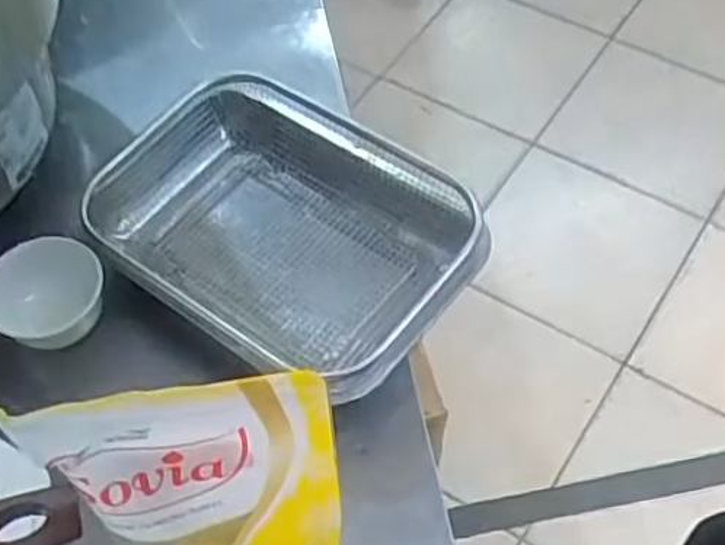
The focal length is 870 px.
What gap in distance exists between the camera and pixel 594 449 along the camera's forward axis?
56.14 inches

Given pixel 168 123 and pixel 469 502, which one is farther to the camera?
pixel 469 502

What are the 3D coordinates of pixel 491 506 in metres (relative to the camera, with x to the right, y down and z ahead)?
(0.206, 0.374, 1.377)

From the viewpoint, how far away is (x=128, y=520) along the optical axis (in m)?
0.42

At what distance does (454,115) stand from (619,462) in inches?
35.07

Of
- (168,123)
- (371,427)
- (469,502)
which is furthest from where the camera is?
(469,502)

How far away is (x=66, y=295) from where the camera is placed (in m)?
0.68

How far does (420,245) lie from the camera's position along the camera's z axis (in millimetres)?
702

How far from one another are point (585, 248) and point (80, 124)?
3.490ft

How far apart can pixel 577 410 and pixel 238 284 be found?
902 mm

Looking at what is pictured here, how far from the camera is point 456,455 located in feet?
4.54

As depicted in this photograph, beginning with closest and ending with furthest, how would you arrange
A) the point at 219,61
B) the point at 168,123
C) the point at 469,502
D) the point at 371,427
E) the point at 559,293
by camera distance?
the point at 371,427 < the point at 168,123 < the point at 219,61 < the point at 469,502 < the point at 559,293

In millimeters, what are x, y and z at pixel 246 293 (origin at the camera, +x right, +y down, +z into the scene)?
(-94, 17, 703)

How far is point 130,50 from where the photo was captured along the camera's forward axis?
2.955 feet

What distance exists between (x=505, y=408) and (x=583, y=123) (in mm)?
652

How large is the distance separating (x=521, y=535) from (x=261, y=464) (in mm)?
1036

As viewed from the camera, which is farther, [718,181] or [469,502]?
[718,181]

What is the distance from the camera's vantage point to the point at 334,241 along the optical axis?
28.75 inches

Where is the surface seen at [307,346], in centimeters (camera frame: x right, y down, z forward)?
(-4.3, 5.7, 67.6)

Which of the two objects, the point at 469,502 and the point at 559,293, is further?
the point at 559,293

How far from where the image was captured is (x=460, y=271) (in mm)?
647

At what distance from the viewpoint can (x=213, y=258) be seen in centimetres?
73.1

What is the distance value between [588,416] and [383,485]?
920 millimetres
